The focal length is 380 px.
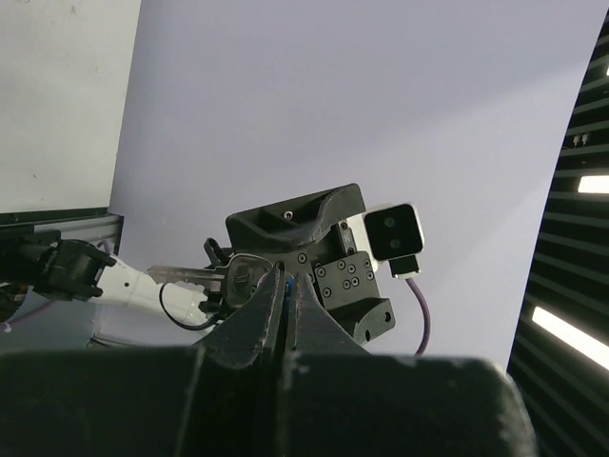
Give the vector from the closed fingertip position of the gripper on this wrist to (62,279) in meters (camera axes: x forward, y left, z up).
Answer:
(0.354, 0.322, -0.046)

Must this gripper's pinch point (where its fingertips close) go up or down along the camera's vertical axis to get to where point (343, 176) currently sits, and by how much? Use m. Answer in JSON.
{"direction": "up", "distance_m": 0.137}

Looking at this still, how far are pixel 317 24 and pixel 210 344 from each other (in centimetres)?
83.3

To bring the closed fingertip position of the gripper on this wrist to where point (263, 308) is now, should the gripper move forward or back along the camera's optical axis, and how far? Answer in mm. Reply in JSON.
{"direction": "back", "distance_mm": 50}

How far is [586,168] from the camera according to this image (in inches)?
84.33

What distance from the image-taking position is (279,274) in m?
0.13

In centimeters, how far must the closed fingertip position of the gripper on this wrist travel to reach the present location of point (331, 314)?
12.1

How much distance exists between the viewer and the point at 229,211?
2.705ft

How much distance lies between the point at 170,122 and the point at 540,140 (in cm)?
78.5

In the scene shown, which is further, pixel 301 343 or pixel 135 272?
pixel 135 272

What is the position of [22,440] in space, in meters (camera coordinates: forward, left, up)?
(0.030, 0.022, -0.017)

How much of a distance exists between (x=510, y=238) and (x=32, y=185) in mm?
893

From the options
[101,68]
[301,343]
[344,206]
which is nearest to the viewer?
[301,343]

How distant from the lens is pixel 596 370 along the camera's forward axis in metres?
1.83

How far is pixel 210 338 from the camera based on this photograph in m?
0.08

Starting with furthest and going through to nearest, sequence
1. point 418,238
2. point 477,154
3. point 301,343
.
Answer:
1. point 477,154
2. point 418,238
3. point 301,343

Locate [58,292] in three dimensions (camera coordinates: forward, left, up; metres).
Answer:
(0.516, 0.340, -0.083)

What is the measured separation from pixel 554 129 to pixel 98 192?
3.078ft

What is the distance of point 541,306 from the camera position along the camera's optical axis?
2.28 meters

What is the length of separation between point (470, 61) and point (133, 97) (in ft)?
2.35

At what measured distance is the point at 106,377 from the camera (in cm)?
3.2

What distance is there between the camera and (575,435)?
6.186 ft

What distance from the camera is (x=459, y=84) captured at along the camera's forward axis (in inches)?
30.23

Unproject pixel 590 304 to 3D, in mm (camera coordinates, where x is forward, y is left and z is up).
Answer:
(1954, -1523, -377)

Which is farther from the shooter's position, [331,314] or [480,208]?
[480,208]

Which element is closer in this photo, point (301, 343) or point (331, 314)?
point (301, 343)

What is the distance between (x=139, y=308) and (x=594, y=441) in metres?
2.23
